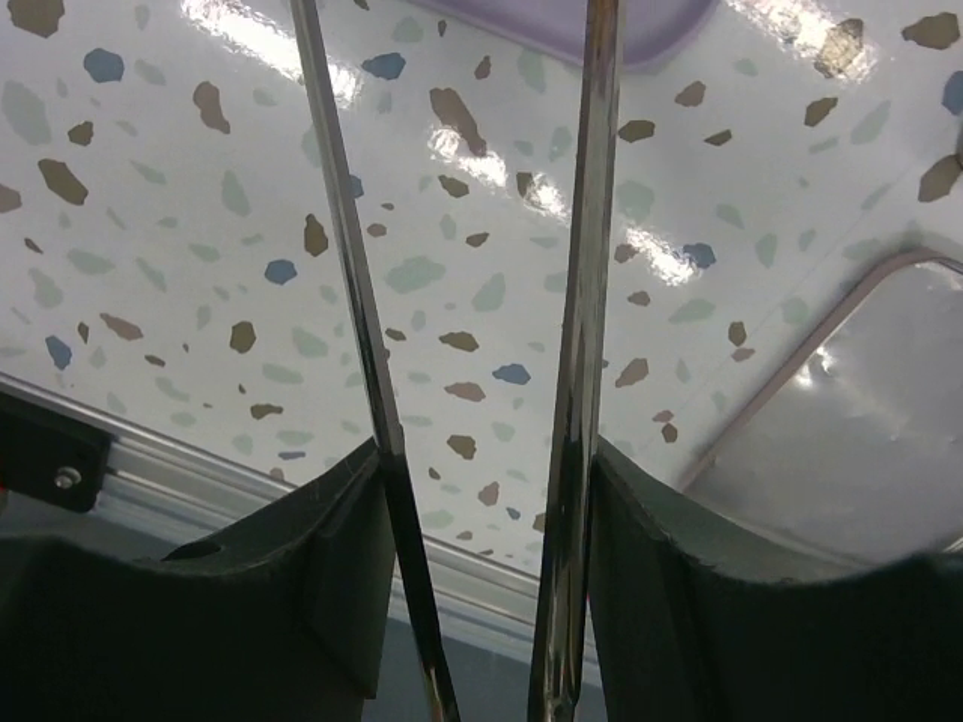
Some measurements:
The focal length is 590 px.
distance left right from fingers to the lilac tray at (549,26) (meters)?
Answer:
0.021 meters to the right
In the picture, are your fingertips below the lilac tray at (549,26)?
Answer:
yes
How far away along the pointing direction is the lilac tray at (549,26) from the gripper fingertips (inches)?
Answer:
5.7 inches
